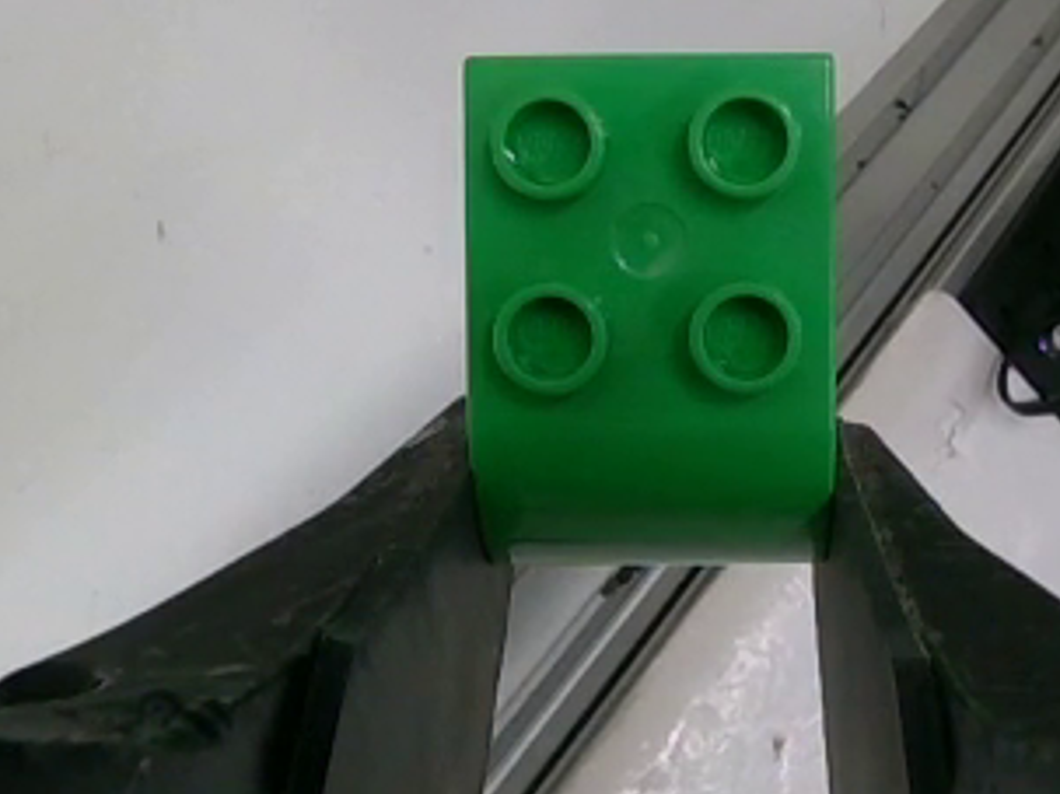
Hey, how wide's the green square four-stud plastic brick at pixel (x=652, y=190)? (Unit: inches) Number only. 1.2
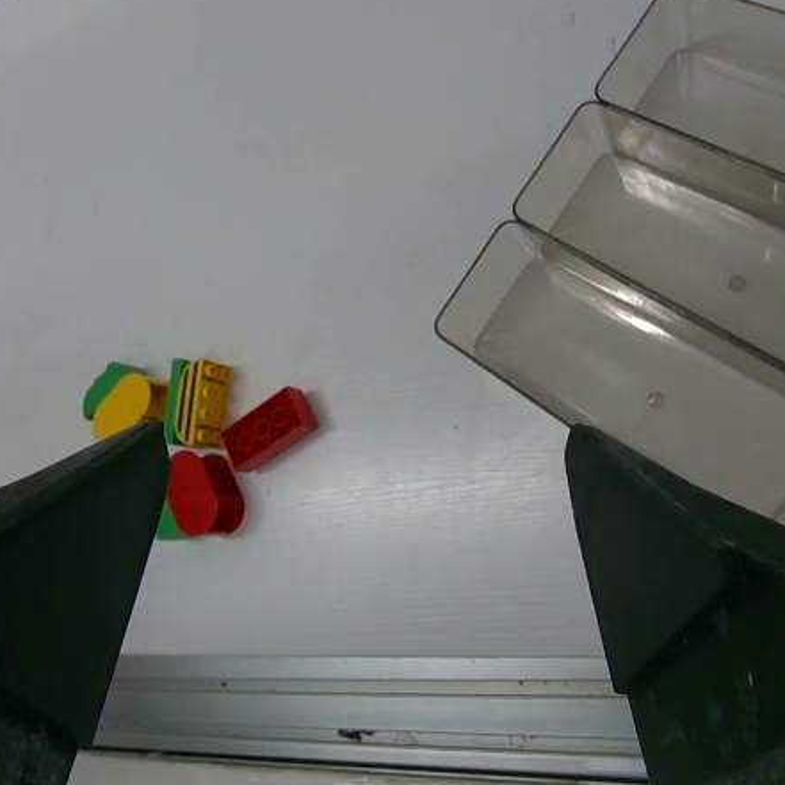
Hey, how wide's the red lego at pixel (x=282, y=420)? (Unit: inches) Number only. 1.4
